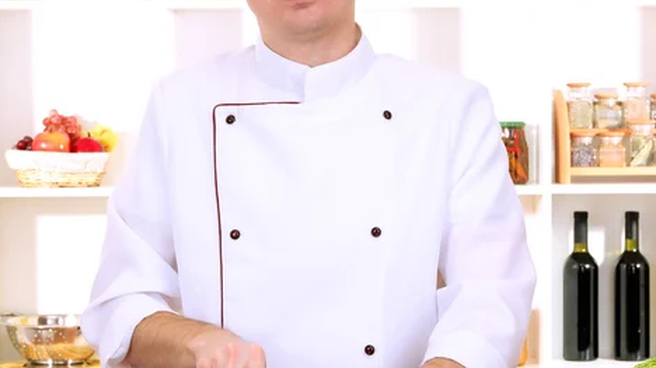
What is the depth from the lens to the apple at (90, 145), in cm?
390.2
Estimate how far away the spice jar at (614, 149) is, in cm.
393.8
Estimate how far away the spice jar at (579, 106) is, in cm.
395.7
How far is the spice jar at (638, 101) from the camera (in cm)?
396.1
